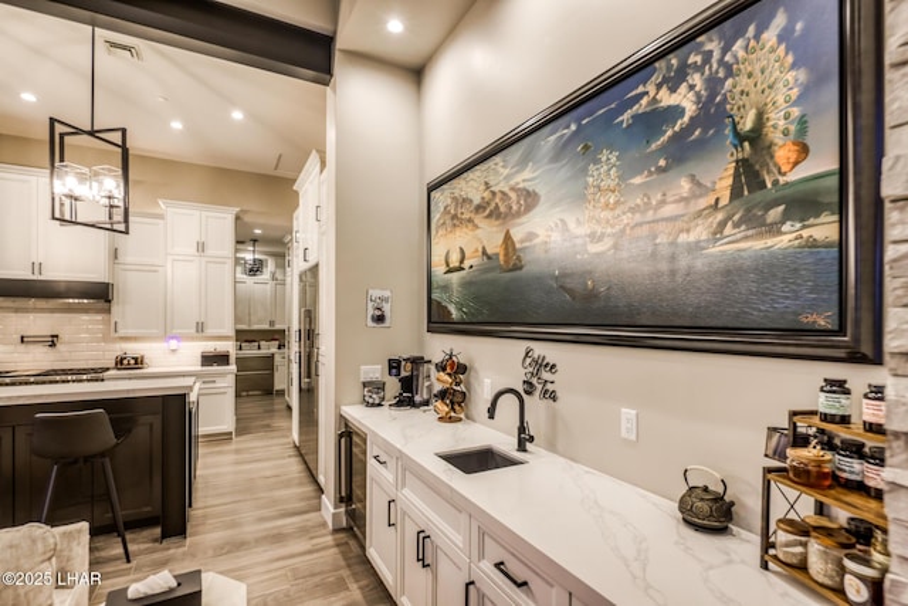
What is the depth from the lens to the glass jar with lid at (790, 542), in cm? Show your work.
Edge pixels: (792, 518), (792, 566)
Real size parallel to the image plane ≈ 11.4 cm
Apparent size = 566 - 518 = 48 px
Focal length ≈ 440 px
Depth = focal length * real size / apparent size = 440 * 11.4 / 48 = 104.5 cm
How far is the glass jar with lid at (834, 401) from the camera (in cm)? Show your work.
Edge pixels: (835, 378), (835, 424)
Real size parallel to the image plane ≈ 10.3 cm
Apparent size = 424 - 378 = 46 px
Depth = focal length * real size / apparent size = 440 * 10.3 / 46 = 98.5 cm
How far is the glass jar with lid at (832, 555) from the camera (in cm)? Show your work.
Edge pixels: (831, 528), (831, 589)
Real size parallel to the image plane ≈ 13.2 cm
Apparent size = 589 - 528 = 61 px
Depth = focal length * real size / apparent size = 440 * 13.2 / 61 = 95.2 cm
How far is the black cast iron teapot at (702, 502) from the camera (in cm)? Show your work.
Edge pixels: (705, 467), (705, 530)
Real size parallel to the image plane ≈ 18.2 cm
Apparent size = 530 - 467 = 63 px
Depth = focal length * real size / apparent size = 440 * 18.2 / 63 = 127.1 cm
